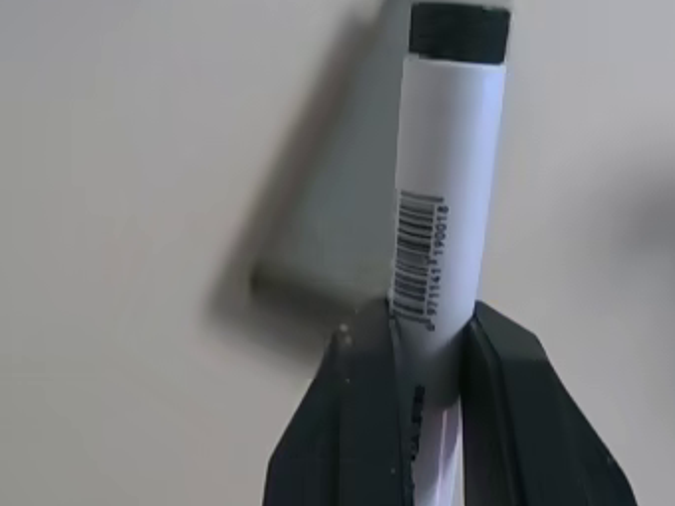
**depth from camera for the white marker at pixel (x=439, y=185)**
111 millimeters

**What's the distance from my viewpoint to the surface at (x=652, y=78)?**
393 millimeters

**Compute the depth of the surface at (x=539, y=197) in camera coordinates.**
340 millimeters

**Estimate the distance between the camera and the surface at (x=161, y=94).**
305 millimeters

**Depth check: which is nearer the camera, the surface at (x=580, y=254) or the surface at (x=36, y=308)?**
the surface at (x=36, y=308)

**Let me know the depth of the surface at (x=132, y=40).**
311 millimeters

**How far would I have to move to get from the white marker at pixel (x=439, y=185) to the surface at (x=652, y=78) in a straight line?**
326 millimeters

